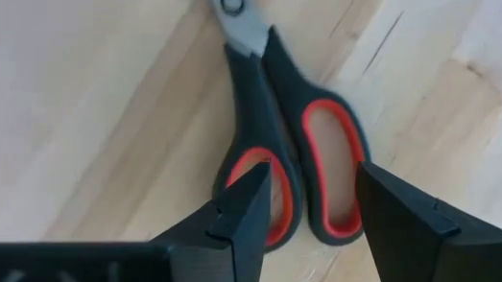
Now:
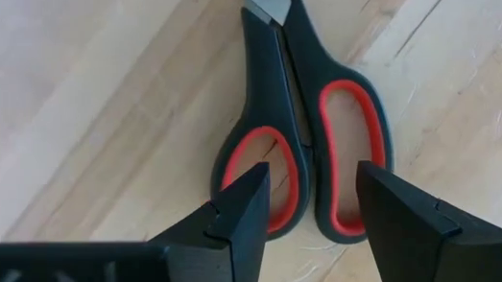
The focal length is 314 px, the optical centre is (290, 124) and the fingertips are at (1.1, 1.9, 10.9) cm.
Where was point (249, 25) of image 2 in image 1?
[232, 59]
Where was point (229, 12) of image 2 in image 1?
[212, 49]
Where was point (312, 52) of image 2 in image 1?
[291, 77]
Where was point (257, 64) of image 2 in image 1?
[243, 93]
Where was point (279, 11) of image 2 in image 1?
[258, 43]
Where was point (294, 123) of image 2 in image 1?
[281, 142]
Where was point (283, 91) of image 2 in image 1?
[269, 114]
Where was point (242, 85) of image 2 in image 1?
[231, 112]
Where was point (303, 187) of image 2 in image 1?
[295, 200]
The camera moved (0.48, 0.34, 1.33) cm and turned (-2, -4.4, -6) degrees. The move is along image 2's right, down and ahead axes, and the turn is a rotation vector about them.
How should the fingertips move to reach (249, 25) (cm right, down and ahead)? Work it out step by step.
In image 1: (232, 59)
Lens distortion: small
With the camera's turn undone = (232, 59) rotated by (2, 4.4, 6) degrees = (264, 44)
Parallax in y = 44 - 25 = 19 px
Pixels from centre = 44 - 124 = -80 px
Depth = (focal length * move down - pixels from centre * move ahead) / parallax = (314 * 0.34 - (-80) * 1.33) / 19 = (106.76 - (-106.4)) / 19 = 213.16 / 19 = 11.2 cm
Right of the camera = (x - centre x) * depth / focal length = (249 - 290) * 11.2 / 314 = -1.5 cm
Down from the camera = (y - centre y) * depth / focal length = (25 - 124) * 11.2 / 314 = -3.5 cm
Offset = (right, down, depth) - fingertips = (-1.5, -3.5, 11.2) - (1.1, 1.9, 10.9) = (-2.6, -5.4, 0.3) cm
If I closed now, would that point be between the fingertips? no
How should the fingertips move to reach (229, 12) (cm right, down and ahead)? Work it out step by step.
In image 1: (212, 49)
Lens distortion: small
With the camera's turn undone = (212, 49) rotated by (2, 4.4, 6) degrees = (245, 32)
Parallax in y = 32 - 12 = 20 px
Pixels from centre = 32 - 124 = -92 px
Depth = (focal length * move down - pixels from centre * move ahead) / parallax = (314 * 0.34 - (-92) * 1.33) / 20 = (106.76 - (-122.36)) / 20 = 229.12 / 20 = 11.5 cm
Right of the camera = (x - centre x) * depth / focal length = (229 - 290) * 11.5 / 314 = -2.2 cm
Down from the camera = (y - centre y) * depth / focal length = (12 - 124) * 11.5 / 314 = -4.1 cm
Offset = (right, down, depth) - fingertips = (-2.2, -4.1, 11.5) - (1.1, 1.9, 10.9) = (-3.3, -6.0, 0.6) cm
If I closed now, would that point be between the fingertips? no
